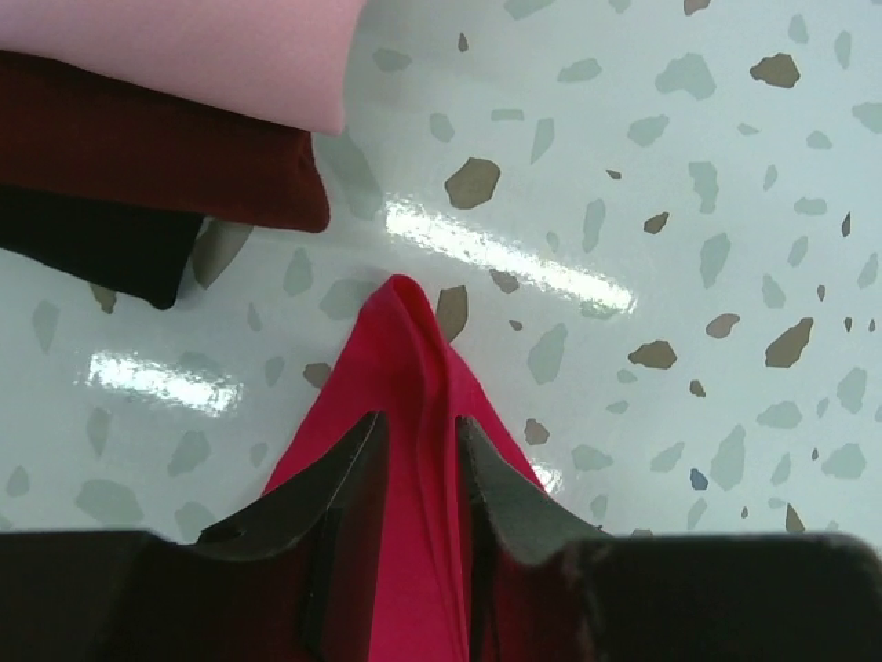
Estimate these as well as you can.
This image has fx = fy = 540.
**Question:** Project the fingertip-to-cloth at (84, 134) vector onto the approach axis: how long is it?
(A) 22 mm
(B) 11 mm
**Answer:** A

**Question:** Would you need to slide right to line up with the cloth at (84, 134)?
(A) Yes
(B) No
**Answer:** B

